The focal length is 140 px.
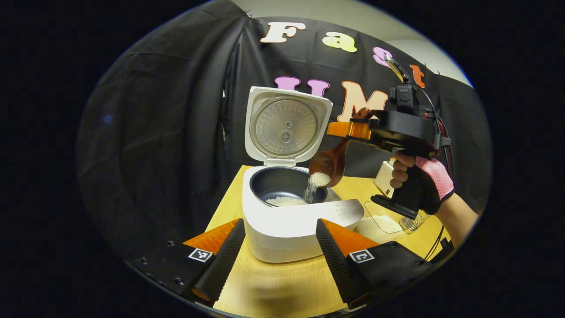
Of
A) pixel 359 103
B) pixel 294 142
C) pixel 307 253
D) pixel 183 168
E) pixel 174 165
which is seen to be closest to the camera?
pixel 307 253

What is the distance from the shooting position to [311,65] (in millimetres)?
599

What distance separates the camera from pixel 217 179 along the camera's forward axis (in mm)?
767

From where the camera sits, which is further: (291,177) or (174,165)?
(174,165)

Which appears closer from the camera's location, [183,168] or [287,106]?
[287,106]

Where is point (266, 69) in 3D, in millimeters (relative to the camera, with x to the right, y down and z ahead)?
(-89, -586, 625)

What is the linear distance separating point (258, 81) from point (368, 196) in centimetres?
88.7

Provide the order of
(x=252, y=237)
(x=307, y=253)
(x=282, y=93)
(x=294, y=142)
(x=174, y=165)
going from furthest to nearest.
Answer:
(x=174, y=165) → (x=294, y=142) → (x=282, y=93) → (x=307, y=253) → (x=252, y=237)

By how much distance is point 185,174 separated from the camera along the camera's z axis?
1.869 feet

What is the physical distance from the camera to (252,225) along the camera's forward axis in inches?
6.61

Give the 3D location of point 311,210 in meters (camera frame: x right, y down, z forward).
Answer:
(0.046, 0.089, 0.210)

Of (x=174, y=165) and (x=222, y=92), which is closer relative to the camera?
(x=174, y=165)

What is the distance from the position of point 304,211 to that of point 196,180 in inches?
25.79

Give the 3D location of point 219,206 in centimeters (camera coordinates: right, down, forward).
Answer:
(-20.4, 16.4, 40.2)

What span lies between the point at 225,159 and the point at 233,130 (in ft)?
0.648

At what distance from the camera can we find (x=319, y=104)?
1.137ft

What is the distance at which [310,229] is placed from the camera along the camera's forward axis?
0.176 metres

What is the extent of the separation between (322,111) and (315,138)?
0.318ft

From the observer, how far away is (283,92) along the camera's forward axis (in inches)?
12.02

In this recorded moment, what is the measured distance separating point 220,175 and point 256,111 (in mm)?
594

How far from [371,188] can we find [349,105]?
0.533 m

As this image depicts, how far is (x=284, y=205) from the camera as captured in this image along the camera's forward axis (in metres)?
0.407

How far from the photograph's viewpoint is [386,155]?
733 mm
